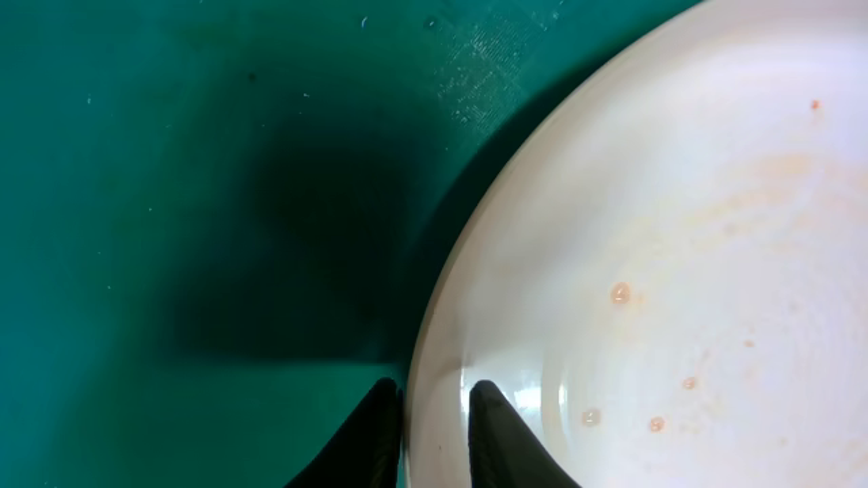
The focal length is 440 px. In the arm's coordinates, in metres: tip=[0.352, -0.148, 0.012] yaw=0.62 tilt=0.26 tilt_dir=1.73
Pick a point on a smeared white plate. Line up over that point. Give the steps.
Smeared white plate: pixel (680, 190)
Where the gripper would land: (426, 377)
Error right in the picture ≈ 0.061 m
Error up in the picture ≈ 0.045 m
Picture right, in the arm's axes = (cos(yaw), sin(yaw)) = (cos(0.62), sin(0.62)) = (0.814, 0.581)
Picture up, in the arm's axes = (-sin(yaw), cos(yaw)) = (-0.581, 0.814)
Move = error right × picture right + error up × picture up = 0.061 × (0.814, 0.581) + 0.045 × (-0.581, 0.814) = (0.024, 0.072) m
Target = tip + move = (0.352, -0.148) + (0.024, 0.072) = (0.376, -0.076) m
Distance to move = √(0.024² + 0.072²) = 0.076 m
Lined up before moving (within 0.02 m)? 0.076 ≥ 0.02, so no
